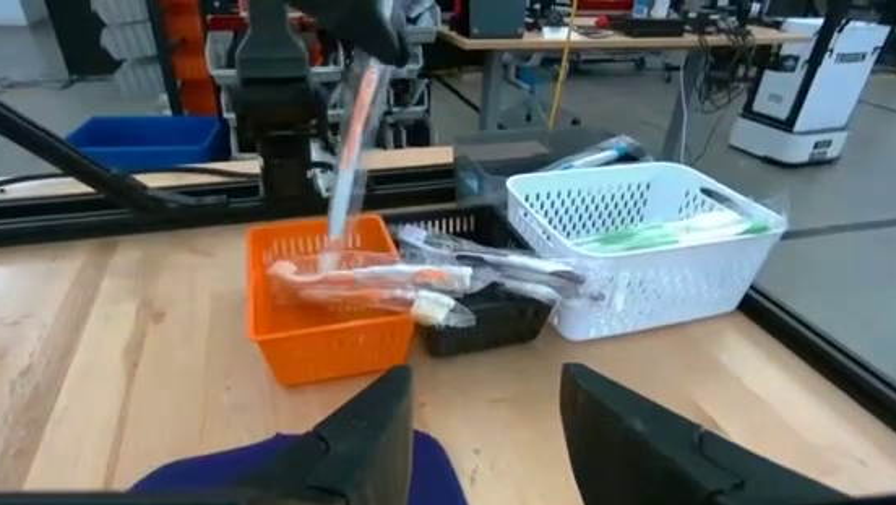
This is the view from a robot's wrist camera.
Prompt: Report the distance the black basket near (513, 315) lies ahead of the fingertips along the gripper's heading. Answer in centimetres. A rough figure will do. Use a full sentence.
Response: Counting only the direction the gripper points, the black basket near (513, 315) is ahead of the jaw tips by 25 cm.

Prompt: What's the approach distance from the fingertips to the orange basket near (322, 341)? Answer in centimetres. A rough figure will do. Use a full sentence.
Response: Counting only the direction the gripper points, the orange basket near (322, 341) is ahead of the jaw tips by 21 cm.

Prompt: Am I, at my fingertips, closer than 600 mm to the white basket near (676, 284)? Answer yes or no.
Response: yes

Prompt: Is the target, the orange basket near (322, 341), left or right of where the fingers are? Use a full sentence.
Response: From the hand's current position, the orange basket near (322, 341) is to the left.

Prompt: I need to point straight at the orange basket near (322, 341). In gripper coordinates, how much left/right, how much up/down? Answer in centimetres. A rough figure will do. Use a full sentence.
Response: In the tool frame, pointing the fingers straight at the orange basket near (322, 341) calls for a shift of 8 cm to the left and 9 cm down.

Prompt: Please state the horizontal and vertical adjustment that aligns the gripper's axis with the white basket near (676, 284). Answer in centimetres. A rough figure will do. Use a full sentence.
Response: The in-plane displacement from the gripper axis to the white basket near (676, 284) amounts to 17 cm to the right and 8 cm down.

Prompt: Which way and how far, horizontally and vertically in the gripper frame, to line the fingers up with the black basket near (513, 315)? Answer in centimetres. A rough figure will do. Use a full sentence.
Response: The in-plane displacement from the gripper axis to the black basket near (513, 315) amounts to 5 cm to the right and 9 cm down.

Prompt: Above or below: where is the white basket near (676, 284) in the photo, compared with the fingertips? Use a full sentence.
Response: The white basket near (676, 284) appears above the fingertips in the photo.

